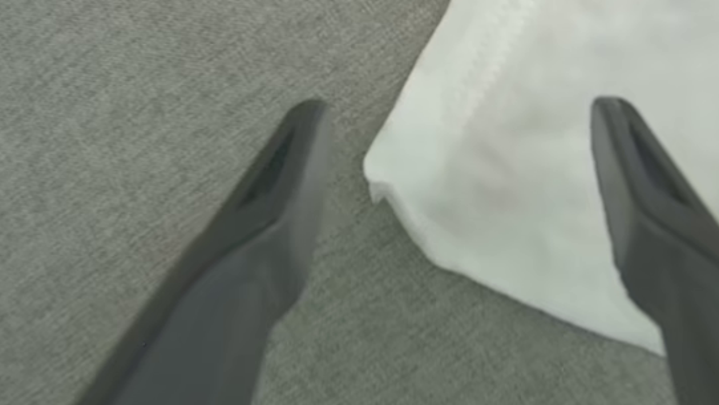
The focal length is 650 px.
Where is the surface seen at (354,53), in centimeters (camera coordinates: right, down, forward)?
(-0.1, -3.5, 14.9)

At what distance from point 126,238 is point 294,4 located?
0.068 m

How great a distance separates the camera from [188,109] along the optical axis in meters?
0.158

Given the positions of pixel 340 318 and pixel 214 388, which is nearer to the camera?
pixel 214 388

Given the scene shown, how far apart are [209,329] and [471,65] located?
0.089 metres

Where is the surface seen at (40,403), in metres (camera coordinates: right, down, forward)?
(-0.074, 0.046, 0.171)

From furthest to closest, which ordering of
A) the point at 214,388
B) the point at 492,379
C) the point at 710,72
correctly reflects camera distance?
the point at 492,379 > the point at 710,72 > the point at 214,388

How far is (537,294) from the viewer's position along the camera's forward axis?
0.147 m

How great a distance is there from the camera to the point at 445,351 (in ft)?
0.502

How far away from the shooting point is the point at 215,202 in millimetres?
159

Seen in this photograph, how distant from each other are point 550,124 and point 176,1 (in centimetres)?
9.4

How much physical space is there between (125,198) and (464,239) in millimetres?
81

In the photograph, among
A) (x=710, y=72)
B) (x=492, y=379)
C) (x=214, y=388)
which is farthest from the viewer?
(x=492, y=379)

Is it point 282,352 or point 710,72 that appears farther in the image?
point 282,352

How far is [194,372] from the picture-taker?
70 millimetres

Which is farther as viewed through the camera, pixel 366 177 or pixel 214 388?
pixel 366 177

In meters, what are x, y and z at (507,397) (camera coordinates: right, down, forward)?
(0.033, 0.043, 0.152)

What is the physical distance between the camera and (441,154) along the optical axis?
145 millimetres

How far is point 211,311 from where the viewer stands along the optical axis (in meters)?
0.074

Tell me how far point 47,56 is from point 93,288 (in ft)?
0.188

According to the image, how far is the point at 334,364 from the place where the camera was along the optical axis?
0.158 metres

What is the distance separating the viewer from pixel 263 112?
15.5 centimetres

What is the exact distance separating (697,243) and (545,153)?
71 mm
